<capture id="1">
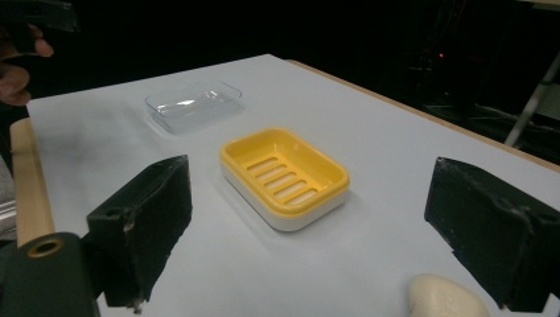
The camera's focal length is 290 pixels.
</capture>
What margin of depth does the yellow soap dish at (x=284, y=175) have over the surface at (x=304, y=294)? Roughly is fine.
4in
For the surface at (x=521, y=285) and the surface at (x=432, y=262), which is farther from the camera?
the surface at (x=432, y=262)
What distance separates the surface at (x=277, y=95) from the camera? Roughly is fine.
21in
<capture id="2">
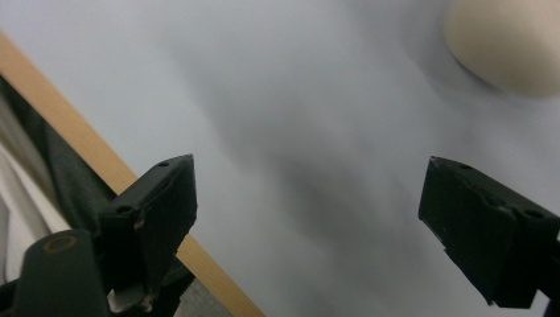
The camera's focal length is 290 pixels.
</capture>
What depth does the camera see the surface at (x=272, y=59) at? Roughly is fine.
5in
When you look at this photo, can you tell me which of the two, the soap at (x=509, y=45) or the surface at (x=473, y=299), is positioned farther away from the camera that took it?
the surface at (x=473, y=299)
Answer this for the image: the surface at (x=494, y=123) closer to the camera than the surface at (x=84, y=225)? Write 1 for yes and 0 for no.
1
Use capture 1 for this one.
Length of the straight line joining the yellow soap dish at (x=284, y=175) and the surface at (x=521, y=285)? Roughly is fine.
11in
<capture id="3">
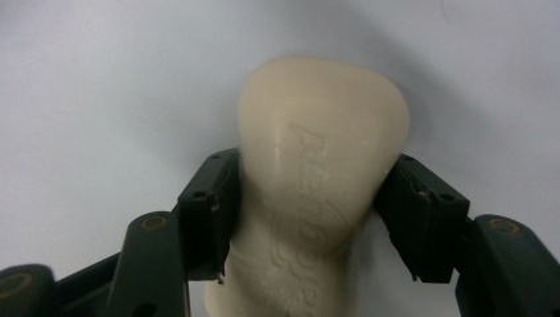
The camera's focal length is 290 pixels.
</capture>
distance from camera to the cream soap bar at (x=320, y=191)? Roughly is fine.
3in
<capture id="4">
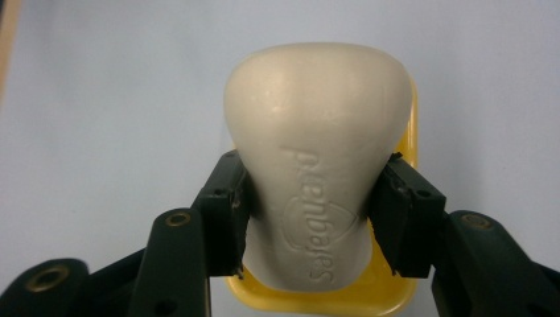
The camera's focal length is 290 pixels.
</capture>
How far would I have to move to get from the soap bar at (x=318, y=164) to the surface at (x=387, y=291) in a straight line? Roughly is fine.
4in
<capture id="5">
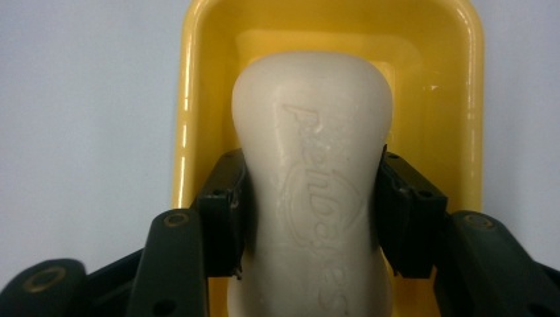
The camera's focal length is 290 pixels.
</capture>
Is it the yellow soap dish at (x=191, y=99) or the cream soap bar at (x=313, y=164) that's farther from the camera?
the yellow soap dish
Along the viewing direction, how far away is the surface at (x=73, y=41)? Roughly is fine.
5in
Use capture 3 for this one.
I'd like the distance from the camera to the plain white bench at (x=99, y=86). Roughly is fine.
4in
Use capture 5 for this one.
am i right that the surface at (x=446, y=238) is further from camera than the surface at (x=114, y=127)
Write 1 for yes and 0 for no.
0
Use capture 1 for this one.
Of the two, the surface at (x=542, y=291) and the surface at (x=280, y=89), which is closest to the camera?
the surface at (x=542, y=291)
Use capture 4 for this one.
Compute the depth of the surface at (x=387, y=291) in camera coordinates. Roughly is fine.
5in
